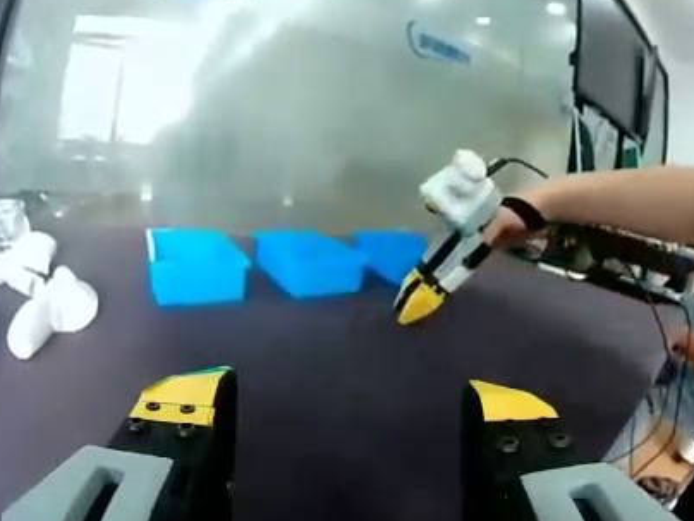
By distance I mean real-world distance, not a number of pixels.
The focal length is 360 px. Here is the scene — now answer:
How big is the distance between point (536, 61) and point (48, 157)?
1496mm

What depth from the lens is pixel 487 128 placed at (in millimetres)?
1017

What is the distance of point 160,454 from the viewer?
0.223 feet

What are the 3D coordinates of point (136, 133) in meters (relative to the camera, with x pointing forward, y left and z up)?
(0.573, 0.400, 0.229)

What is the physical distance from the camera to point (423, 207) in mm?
975

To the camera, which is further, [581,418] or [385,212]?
[385,212]

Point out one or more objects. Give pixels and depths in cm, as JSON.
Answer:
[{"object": "bins", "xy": [308, 263], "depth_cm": 45.3}]

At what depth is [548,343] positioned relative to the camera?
15.41 inches

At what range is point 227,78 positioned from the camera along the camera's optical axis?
24.54 inches

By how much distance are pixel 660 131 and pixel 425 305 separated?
3447 millimetres

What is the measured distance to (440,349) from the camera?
368 mm

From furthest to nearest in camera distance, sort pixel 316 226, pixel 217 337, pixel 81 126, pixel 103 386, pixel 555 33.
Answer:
pixel 555 33 > pixel 316 226 > pixel 81 126 > pixel 217 337 > pixel 103 386

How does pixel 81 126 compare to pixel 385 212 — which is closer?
pixel 81 126

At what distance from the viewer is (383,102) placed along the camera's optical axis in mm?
814

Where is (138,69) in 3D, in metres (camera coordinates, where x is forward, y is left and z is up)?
(0.531, 0.397, 0.344)

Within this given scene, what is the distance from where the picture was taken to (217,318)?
37.3 centimetres

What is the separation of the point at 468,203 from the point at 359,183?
1.696 ft

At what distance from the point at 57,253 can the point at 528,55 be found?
4.757 ft
